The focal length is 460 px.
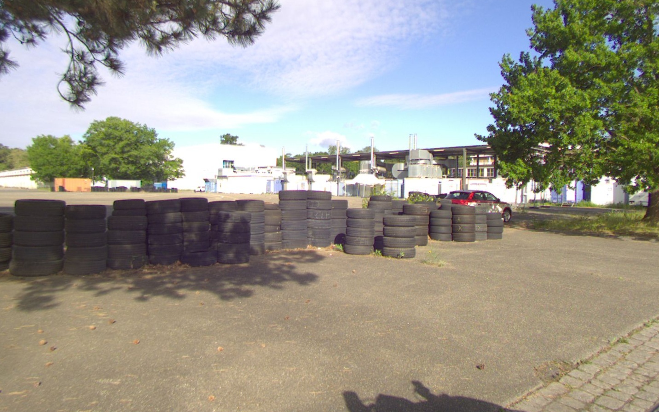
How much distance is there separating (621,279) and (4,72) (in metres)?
8.90

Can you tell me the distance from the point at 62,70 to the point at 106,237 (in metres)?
4.11

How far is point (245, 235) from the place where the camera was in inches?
332

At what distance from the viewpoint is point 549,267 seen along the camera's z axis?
28.5 ft

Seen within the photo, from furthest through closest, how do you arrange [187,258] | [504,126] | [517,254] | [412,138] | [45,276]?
1. [412,138]
2. [504,126]
3. [517,254]
4. [187,258]
5. [45,276]

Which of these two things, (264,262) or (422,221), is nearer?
(264,262)

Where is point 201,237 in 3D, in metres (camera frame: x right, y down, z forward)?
(-2.47, 0.59, 8.66)

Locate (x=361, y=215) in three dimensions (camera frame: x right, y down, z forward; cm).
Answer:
(66, 19, 974)

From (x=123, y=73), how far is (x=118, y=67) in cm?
11

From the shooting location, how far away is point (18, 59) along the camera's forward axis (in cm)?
371

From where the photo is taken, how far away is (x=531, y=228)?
18.4 m

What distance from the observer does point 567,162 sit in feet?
56.6

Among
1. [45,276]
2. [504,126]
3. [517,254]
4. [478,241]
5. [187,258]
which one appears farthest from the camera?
[504,126]

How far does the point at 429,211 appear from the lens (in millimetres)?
14198

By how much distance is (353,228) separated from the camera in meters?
9.80

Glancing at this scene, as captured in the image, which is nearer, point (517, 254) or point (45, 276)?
point (45, 276)

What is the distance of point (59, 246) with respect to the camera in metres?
7.10

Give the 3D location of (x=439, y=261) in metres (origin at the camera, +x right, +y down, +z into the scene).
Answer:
(2.02, 0.98, 8.71)

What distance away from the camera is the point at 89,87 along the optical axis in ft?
13.8

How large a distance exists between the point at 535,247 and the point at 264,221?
6.90 meters

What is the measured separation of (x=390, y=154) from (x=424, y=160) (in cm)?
1205

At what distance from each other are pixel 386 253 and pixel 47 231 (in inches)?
246
